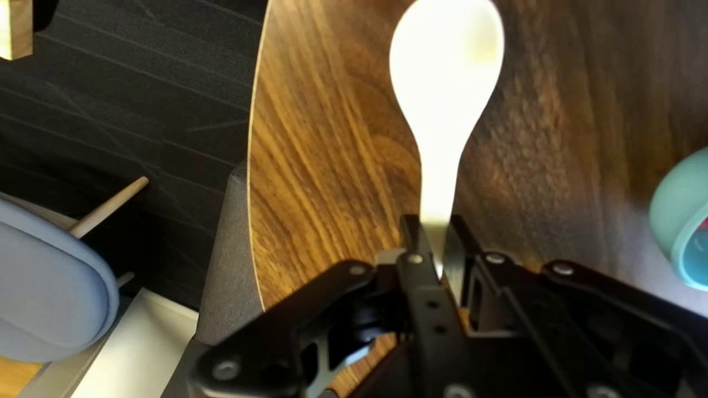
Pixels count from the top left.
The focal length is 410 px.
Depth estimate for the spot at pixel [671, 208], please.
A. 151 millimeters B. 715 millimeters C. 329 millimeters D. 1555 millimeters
A

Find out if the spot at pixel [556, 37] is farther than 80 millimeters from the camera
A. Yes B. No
A

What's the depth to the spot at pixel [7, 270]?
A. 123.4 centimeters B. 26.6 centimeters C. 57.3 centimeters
A

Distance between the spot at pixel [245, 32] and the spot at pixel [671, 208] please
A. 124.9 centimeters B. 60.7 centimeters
A

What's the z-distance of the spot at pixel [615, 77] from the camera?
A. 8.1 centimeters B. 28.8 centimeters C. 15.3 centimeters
C

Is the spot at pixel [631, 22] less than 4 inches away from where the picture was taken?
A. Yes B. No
B

